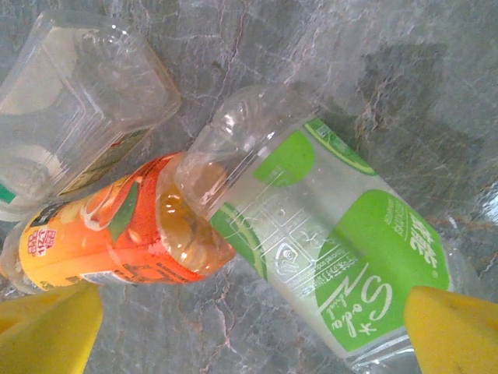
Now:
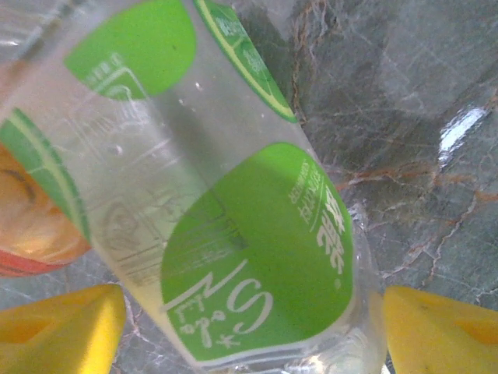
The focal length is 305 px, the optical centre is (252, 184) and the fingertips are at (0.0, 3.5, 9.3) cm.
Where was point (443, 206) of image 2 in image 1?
[477, 246]
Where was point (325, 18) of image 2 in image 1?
[375, 118]
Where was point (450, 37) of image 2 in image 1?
[465, 129]
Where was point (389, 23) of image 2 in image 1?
[420, 121]
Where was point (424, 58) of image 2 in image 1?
[447, 142]
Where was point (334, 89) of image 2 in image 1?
[384, 162]
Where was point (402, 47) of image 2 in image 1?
[431, 135]
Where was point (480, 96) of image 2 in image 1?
[493, 167]
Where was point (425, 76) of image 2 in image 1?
[450, 154]
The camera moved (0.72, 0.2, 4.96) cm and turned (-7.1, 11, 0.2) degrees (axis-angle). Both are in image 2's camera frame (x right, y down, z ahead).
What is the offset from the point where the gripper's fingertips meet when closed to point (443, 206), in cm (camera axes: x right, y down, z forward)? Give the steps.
Same point in image 1: (477, 246)
Lens distortion: small
Corrected for the turn = (477, 246) rotated by (7.1, -11, -0.2) degrees = (394, 202)
Parallax in x = 394 − 443 = -49 px
Pixels from centre = 394 − 252 = 142 px
Depth = (focal length × move right − pixels from centre × move ahead) ÷ parallax = (305 × 0.72 − 142 × 4.96) ÷ (-49) = (219.6 − 704.32) ÷ (-49) = -484.72 ÷ (-49) = 9.9 cm
Right of the camera = (x − centre x) × depth ÷ focal length = (443 − 252) × 9.9 ÷ 305 = 6.2 cm
Down from the camera = (y − centre y) × depth ÷ focal length = (206 − 184) × 9.9 ÷ 305 = 0.7 cm
From the fingertips = (right, down, depth) − fingertips = (6.2, 0.7, 9.9) − (0.0, 3.5, 9.3) = (6.2, -2.8, 0.6) cm
Between the fingers? no
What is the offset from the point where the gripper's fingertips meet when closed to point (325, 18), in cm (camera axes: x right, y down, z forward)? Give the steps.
Same point in image 1: (375, 118)
Lens distortion: small
Corrected for the turn = (375, 118) rotated by (7.1, -11, -0.2) degrees = (314, 82)
Parallax in y = 82 − 18 = 64 px
Pixels from centre = 82 − 184 = -102 px
Depth = (focal length × move down − pixels from centre × move ahead) ÷ parallax = (305 × 0.2 − (-102) × 4.96) ÷ 64 = (61 − (-505.92)) ÷ 64 = 566.92 ÷ 64 = 8.9 cm
Right of the camera = (x − centre x) × depth ÷ focal length = (325 − 252) × 8.9 ÷ 305 = 2.1 cm
Down from the camera = (y − centre y) × depth ÷ focal length = (18 − 184) × 8.9 ÷ 305 = -4.8 cm
From the fingertips = (right, down, depth) − fingertips = (2.1, -4.8, 8.9) − (0.0, 3.5, 9.3) = (2.1, -8.3, -0.4) cm
Between the fingers? no
